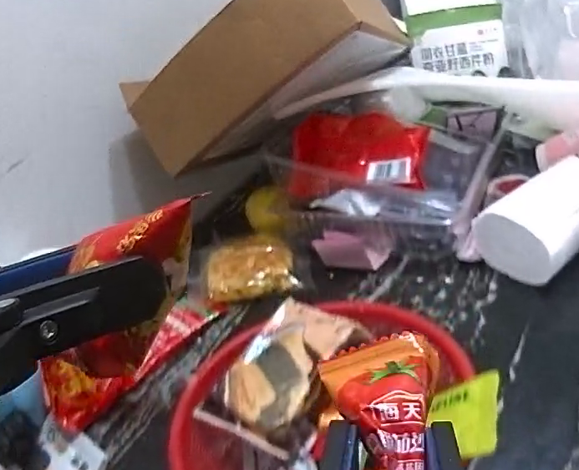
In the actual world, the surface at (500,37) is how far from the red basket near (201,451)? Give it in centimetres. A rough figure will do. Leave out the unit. 60
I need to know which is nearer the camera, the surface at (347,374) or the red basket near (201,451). surface at (347,374)
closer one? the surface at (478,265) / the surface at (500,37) surface at (478,265)
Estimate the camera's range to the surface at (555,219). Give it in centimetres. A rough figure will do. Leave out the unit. 37
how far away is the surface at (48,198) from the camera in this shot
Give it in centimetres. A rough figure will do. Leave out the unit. 48
